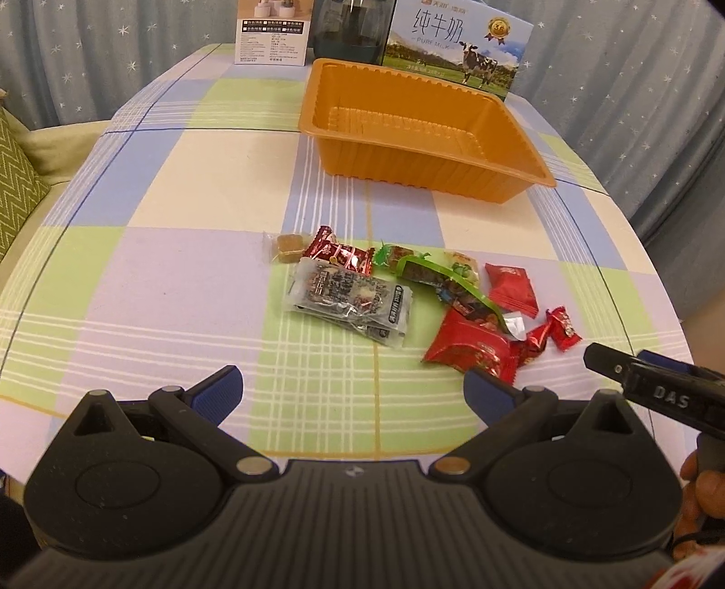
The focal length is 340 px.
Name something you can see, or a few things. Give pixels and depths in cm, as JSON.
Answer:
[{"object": "worktop", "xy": [181, 280], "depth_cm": 23.4}]

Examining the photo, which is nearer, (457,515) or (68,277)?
(457,515)

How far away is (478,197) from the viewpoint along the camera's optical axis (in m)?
0.353

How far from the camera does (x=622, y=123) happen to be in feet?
2.575

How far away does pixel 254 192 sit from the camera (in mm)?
304

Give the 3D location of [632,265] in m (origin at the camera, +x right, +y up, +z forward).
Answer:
(0.398, 0.029, 0.358)

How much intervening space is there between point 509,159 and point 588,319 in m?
0.216

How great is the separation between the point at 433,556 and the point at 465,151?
18.06 inches

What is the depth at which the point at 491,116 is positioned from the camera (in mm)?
410

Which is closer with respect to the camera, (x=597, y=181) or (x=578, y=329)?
(x=578, y=329)

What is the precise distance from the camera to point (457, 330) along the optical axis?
225 mm

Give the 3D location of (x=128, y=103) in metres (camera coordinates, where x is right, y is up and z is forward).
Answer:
(-0.345, 0.279, 0.375)

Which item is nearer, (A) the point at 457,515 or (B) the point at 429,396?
(A) the point at 457,515

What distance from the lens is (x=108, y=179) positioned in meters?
0.283

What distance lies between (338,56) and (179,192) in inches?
16.22

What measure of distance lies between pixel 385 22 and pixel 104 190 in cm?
53.1

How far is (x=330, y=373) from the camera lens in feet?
0.708

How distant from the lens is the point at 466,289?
23.9 centimetres
